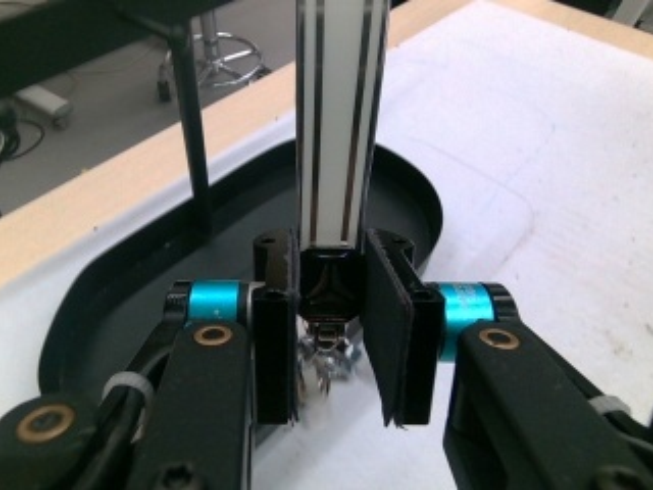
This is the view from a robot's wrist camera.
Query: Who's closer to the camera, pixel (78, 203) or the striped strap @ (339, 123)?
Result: striped strap @ (339, 123)
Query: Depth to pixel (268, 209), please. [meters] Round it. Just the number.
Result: 0.35
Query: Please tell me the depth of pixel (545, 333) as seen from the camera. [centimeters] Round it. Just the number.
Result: 31
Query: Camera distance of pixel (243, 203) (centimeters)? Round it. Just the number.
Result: 35
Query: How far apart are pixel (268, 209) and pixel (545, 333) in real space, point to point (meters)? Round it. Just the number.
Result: 0.22
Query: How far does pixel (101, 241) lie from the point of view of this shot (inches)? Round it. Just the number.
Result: 13
